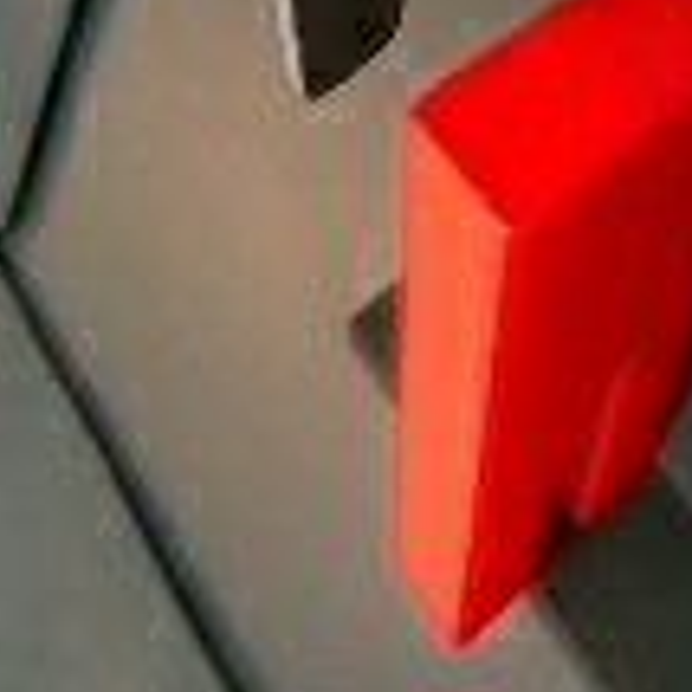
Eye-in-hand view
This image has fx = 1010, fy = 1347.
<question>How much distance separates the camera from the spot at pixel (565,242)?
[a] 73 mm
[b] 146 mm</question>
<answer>[b]</answer>
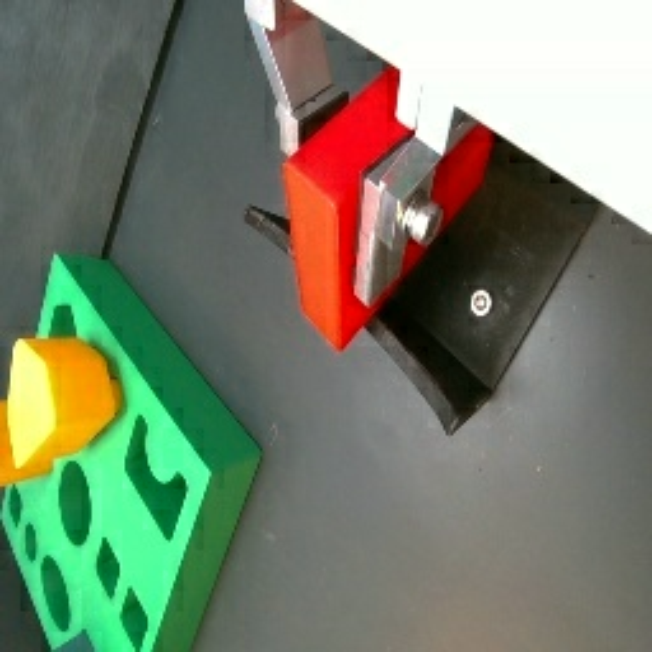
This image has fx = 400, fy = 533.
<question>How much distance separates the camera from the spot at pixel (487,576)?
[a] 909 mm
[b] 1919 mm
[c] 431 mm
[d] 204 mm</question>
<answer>[d]</answer>
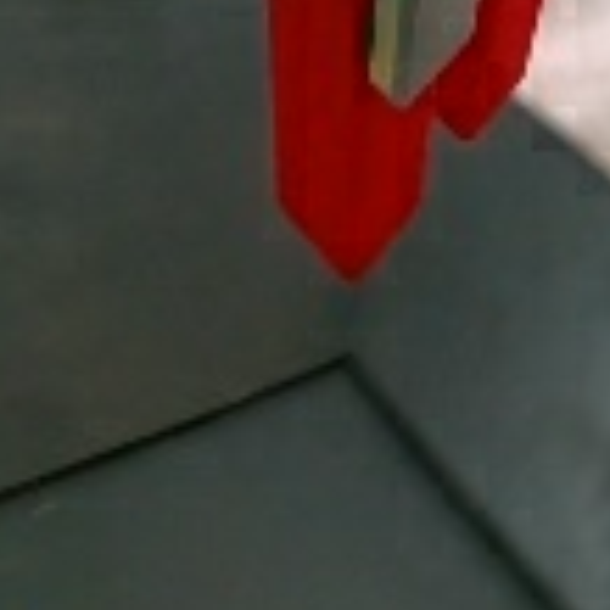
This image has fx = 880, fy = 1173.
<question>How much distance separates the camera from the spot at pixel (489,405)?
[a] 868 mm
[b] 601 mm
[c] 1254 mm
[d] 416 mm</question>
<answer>[b]</answer>
